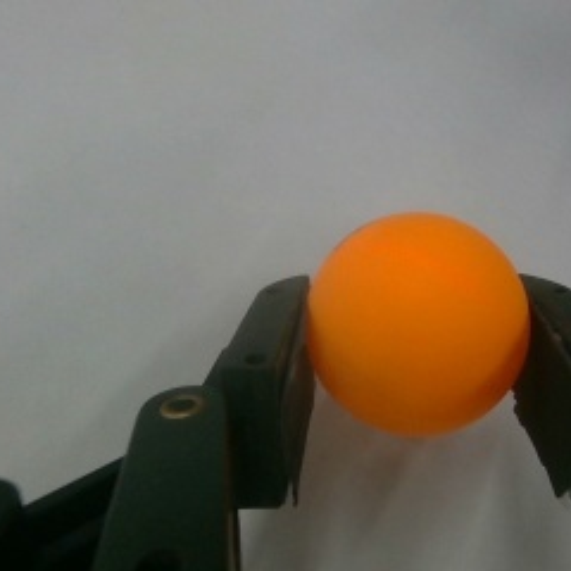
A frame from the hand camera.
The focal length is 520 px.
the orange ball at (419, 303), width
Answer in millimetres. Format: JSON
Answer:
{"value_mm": 32}
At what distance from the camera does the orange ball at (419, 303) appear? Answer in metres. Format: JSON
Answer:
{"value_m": 0.069}
